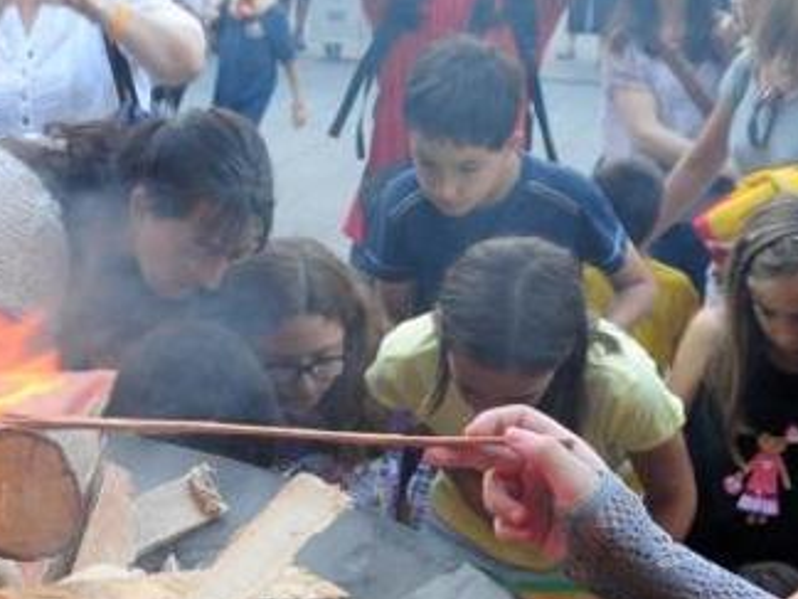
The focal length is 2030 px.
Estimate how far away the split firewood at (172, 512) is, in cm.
300.0
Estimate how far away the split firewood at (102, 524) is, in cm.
289.8
